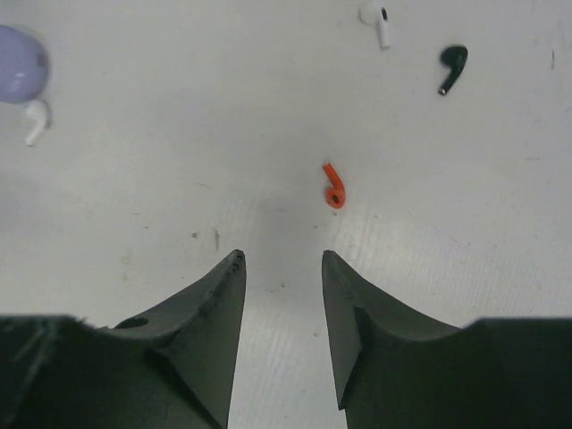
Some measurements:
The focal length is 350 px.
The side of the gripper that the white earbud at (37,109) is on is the left.
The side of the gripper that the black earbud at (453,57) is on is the right.
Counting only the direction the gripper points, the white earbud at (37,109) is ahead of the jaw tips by 12.7 cm.
